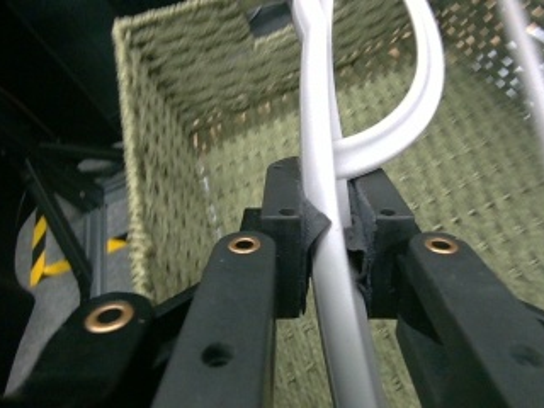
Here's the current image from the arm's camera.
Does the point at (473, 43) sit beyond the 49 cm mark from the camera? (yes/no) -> no
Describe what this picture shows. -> A black gripper holds a white plastic object with a curved hook, which looks like a clothes hanger, above a woven green basket.
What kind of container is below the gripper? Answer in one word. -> Basket
